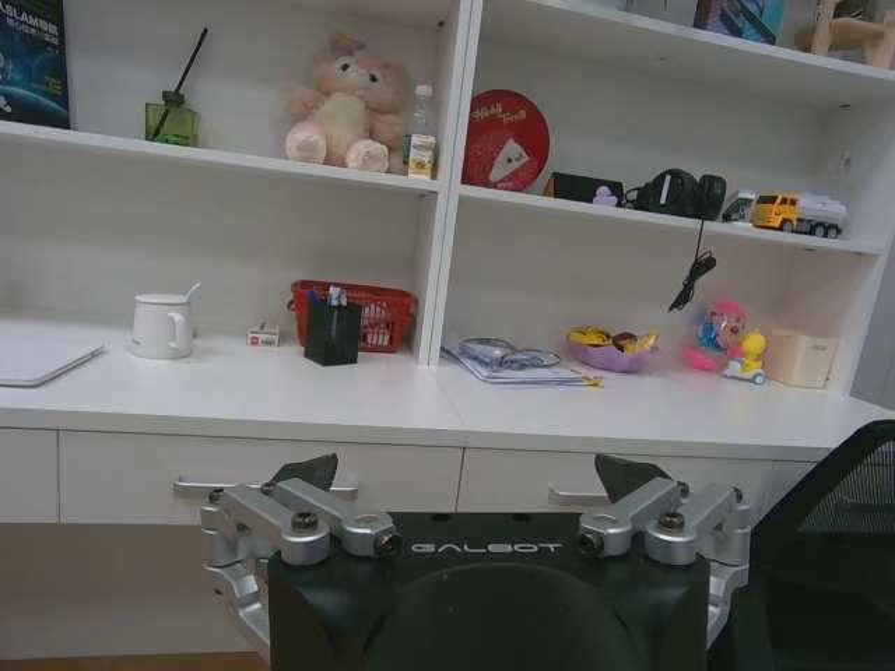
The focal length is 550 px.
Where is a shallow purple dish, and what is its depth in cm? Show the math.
Position in the image: (607, 357)
Opposite edges: (572, 354), (648, 361)
Apparent size = √((648 − 572)² + (361 − 354)²) = 76 px
True size ≈ 16.1 cm
Depth = focal length × true size / apparent size = 550 × 16.1 / 76 = 116.5 cm
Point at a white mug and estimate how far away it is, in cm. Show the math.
Position in the image: (162, 320)
Opposite edges: (160, 358), (167, 294)
Apparent size = √((167 − 160)² + (358 − 294)²) = 64 px
True size ≈ 10.4 cm
Depth = focal length × true size / apparent size = 550 × 10.4 / 64 = 89.4 cm
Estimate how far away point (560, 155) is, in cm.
125.6
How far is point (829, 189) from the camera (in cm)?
132.2
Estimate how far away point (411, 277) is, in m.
1.239
